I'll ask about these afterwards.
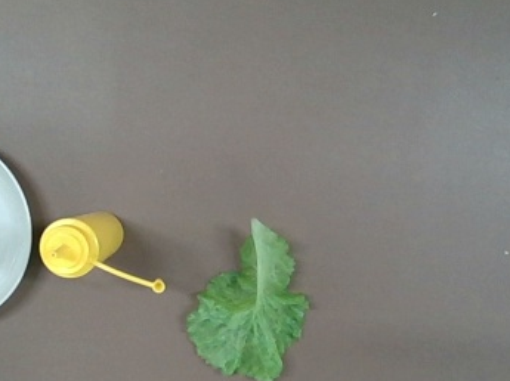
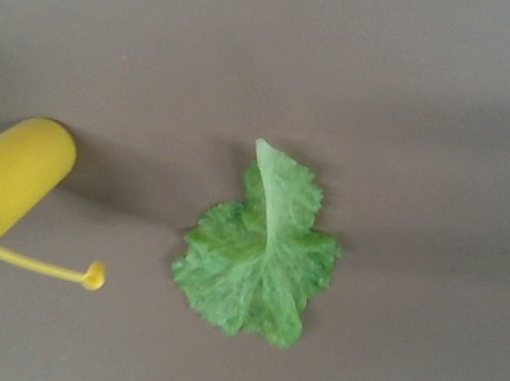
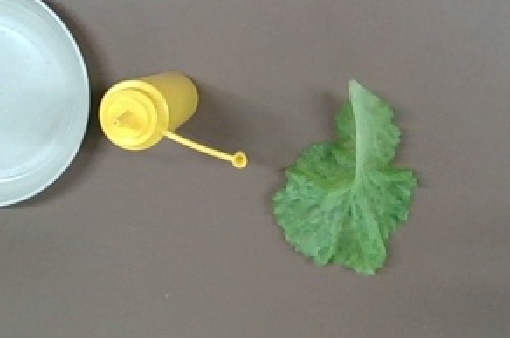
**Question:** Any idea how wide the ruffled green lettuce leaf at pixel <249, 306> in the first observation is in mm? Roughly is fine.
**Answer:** 108mm

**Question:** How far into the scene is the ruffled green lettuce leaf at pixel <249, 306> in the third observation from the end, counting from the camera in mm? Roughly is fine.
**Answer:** 578mm

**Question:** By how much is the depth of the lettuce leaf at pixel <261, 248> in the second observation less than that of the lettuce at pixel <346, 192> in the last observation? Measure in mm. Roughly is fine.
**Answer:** 182mm

